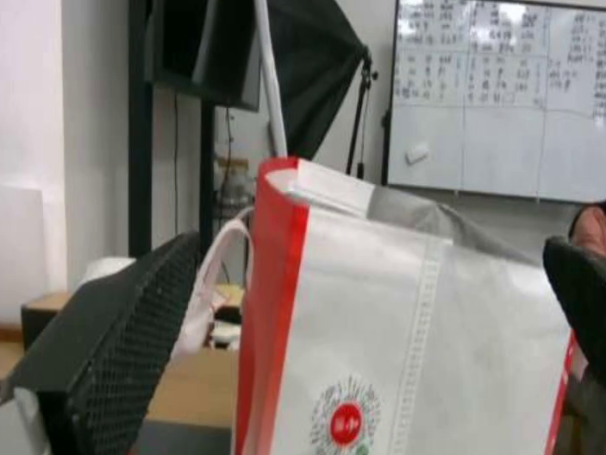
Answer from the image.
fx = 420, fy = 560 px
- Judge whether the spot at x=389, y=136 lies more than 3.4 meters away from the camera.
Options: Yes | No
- No
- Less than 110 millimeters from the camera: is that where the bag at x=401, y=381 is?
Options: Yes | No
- No
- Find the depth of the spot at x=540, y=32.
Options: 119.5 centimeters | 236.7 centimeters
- 236.7 centimeters
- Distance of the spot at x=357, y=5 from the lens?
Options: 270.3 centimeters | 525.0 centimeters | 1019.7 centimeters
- 270.3 centimeters
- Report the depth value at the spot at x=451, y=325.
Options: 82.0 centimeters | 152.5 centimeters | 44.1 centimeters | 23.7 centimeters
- 23.7 centimeters
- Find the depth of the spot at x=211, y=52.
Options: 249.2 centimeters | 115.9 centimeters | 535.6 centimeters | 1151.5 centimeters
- 115.9 centimeters
